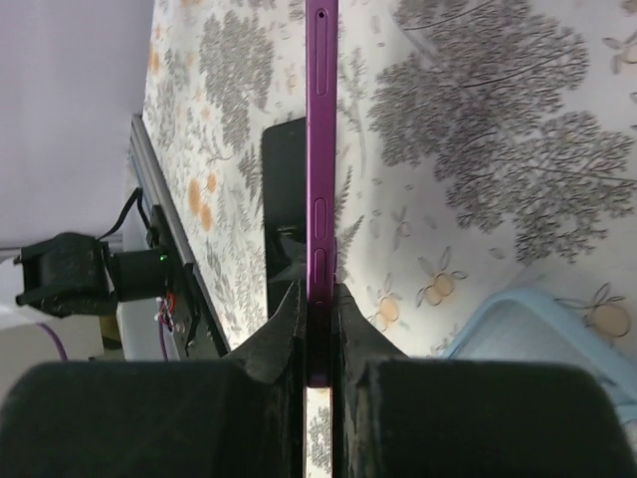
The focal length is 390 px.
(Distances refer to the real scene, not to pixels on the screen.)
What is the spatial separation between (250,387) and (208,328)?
1.310ft

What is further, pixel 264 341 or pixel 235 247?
pixel 235 247

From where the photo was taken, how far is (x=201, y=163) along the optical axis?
397 millimetres

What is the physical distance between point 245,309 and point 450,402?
316 mm

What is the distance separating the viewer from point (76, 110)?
1.992ft

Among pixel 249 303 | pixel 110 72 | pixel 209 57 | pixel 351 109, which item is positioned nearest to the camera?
pixel 351 109

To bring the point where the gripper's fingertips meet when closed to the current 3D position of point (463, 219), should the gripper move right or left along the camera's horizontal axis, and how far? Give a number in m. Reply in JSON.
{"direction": "right", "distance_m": 0.058}

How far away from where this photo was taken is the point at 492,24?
5.53 inches

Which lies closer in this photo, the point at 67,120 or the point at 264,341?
the point at 264,341

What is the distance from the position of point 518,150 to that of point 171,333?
0.51 metres

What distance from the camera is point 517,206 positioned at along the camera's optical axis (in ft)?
0.45

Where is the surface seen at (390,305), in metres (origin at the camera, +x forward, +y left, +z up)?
(0.193, -0.034, -0.031)

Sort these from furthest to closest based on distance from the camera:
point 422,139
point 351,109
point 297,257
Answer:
1. point 297,257
2. point 351,109
3. point 422,139

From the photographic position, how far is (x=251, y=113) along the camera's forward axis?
299 millimetres

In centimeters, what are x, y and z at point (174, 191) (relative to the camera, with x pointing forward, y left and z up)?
(48.2, 18.3, 6.4)

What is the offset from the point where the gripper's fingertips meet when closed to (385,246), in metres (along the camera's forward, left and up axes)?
(0.044, -0.033, 0.018)

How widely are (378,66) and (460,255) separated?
0.10 metres

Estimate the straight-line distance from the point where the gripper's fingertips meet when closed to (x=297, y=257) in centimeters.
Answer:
10.3

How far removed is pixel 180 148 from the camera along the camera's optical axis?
0.45 m

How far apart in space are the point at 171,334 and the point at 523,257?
502 mm

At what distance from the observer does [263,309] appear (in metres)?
0.31

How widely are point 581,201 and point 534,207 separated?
0.01m

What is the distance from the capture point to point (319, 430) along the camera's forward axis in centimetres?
25.4

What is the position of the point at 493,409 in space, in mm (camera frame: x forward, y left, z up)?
(31, -14, -13)

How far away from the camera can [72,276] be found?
40.2cm

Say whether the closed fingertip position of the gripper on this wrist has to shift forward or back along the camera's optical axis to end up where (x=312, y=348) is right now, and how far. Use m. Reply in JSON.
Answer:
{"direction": "back", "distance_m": 0.035}

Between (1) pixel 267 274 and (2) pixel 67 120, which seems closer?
(1) pixel 267 274
